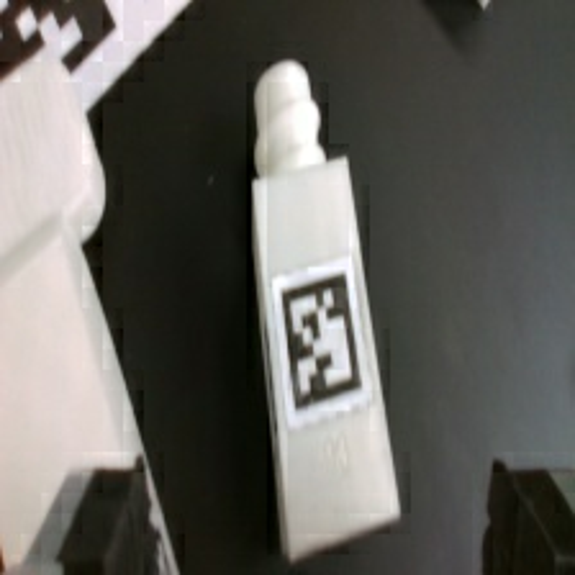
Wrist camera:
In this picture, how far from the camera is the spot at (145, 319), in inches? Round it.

about 6 in

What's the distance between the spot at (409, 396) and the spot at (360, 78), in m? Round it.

about 0.08 m

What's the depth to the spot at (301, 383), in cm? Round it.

about 11 cm

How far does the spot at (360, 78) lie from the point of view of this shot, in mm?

about 167 mm

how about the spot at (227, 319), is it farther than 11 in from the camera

nope

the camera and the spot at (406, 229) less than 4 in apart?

nope

